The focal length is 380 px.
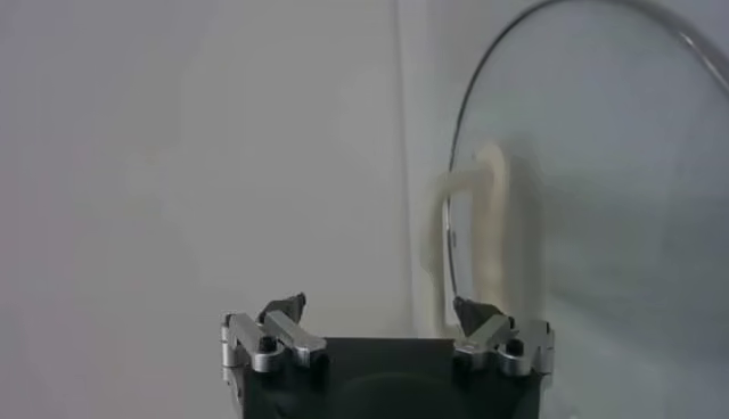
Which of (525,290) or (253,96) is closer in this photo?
(525,290)

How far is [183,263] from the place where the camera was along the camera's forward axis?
0.55m

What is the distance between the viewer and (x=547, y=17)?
0.20 m

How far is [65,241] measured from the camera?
53.1 cm

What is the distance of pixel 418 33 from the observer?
434 mm

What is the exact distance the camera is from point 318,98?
1.770 ft

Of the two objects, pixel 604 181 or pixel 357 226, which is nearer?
pixel 604 181

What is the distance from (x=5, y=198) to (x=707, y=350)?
2.448 ft

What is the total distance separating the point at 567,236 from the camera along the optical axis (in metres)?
0.20

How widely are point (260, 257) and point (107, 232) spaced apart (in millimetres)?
219

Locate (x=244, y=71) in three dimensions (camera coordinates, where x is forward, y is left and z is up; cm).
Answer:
(52.8, 17.0, 20.4)

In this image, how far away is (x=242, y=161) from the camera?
1.770ft

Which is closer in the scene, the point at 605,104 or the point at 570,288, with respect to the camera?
the point at 605,104

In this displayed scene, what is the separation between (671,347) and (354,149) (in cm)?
45.1

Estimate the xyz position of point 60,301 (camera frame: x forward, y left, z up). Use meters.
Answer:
(0.537, 0.438, -0.123)

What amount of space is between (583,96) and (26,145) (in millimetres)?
674

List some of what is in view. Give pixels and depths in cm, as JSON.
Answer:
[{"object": "lid", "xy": [605, 171], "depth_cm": 17.0}]

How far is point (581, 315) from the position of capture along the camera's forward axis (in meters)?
0.19
